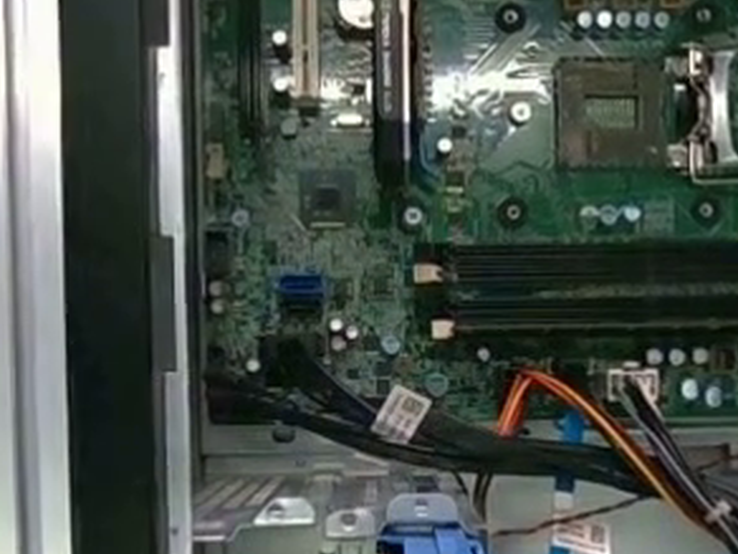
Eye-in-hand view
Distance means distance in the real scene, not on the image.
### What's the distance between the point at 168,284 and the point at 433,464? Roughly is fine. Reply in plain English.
Roughly 13 centimeters in a straight line.

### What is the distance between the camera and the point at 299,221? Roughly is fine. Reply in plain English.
About 39 centimeters from the camera.

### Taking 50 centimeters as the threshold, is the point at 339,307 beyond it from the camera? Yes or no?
no

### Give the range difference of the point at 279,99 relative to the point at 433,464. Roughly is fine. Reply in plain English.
It's 7 centimeters deeper.

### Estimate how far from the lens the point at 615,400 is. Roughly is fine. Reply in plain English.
The point at 615,400 sits about 36 centimeters away.

